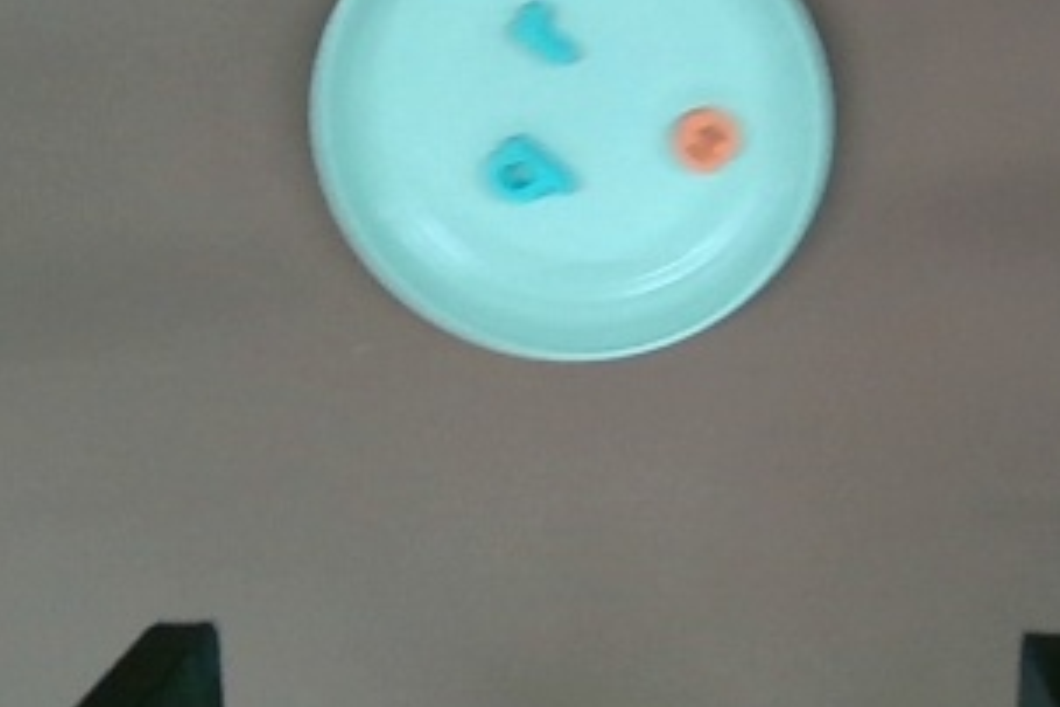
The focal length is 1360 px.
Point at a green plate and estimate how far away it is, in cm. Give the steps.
Position in the image: (568, 85)
Edges: (313, 117), (830, 117)
Apparent size = 830 - 313 = 517 px
Real size: about 20.0 cm
Depth = focal length * real size / apparent size = 1360 * 20.0 / 517 = 52.6 cm
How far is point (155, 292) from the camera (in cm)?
57.6
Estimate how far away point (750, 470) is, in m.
0.607
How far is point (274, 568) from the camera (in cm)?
62.4
